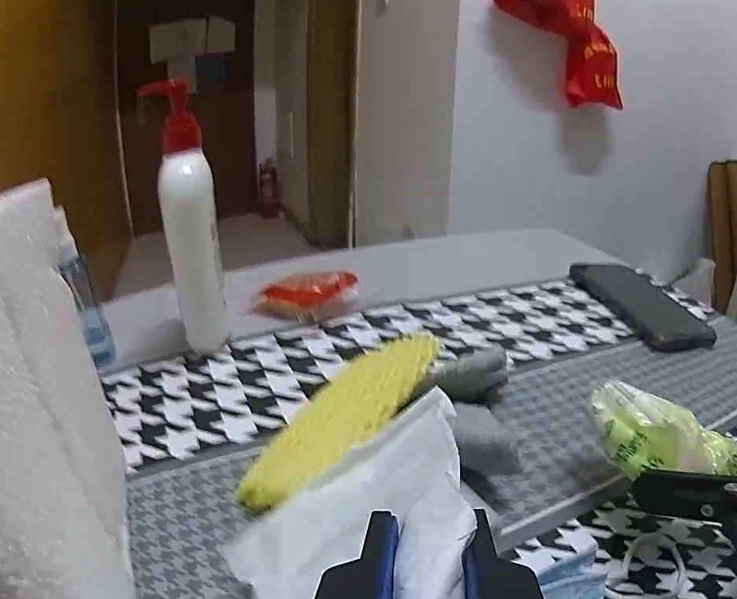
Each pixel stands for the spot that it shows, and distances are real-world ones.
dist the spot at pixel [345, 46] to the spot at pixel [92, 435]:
272.6 centimetres
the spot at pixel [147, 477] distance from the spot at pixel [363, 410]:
12.7 centimetres
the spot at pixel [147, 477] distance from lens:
23.3 centimetres
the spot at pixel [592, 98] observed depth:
132.7 centimetres
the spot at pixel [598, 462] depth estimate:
23.1 centimetres
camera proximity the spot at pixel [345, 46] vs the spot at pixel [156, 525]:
the spot at pixel [156, 525]
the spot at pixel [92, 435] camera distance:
18.6 centimetres
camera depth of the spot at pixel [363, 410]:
22.1 centimetres
